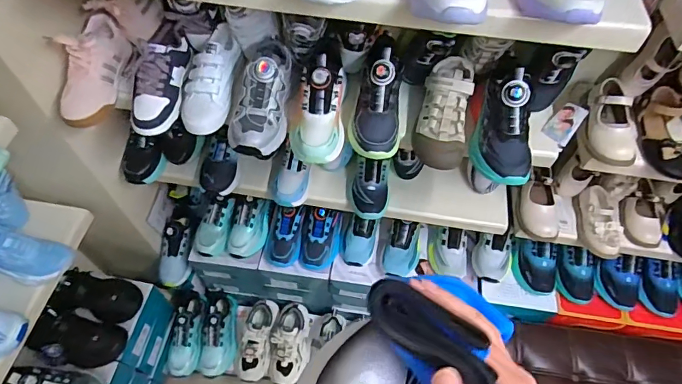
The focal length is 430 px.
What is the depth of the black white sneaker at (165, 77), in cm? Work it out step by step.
Edges: (172, 20), (147, 136)
Real size across the line of sight: about 22.6 cm
Size in pixels = sqrt((172 - 147)^2 + (136 - 20)^2) = 119 px
Distance = focal length * real size / size in pixels = 430 * 22.6 / 119 = 81.7 cm
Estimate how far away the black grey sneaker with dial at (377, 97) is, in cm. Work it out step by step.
Edges: (392, 39), (362, 156)
Real size across the line of sight: about 22.5 cm
Size in pixels = sqrt((392 - 362)^2 + (156 - 39)^2) = 121 px
Distance = focal length * real size / size in pixels = 430 * 22.5 / 121 = 80.0 cm
